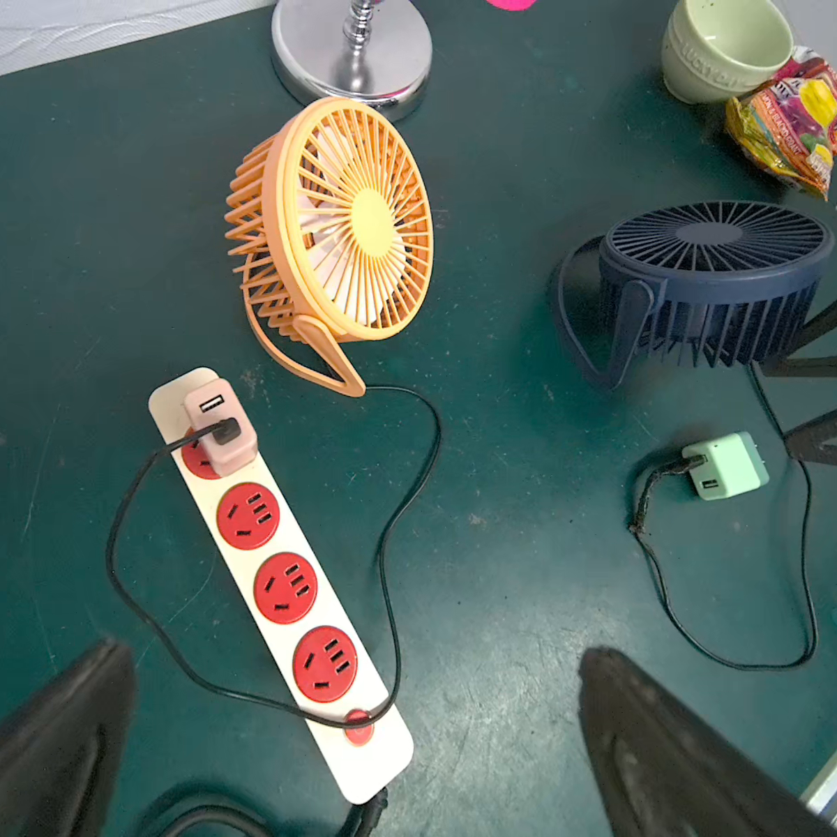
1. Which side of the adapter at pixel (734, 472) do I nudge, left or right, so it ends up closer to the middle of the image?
Right
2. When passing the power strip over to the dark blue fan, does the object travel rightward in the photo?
Yes
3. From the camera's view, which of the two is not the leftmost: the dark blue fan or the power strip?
The dark blue fan
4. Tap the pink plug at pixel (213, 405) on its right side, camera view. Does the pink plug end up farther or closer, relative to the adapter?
Farther
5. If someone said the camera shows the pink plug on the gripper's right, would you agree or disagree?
Disagree
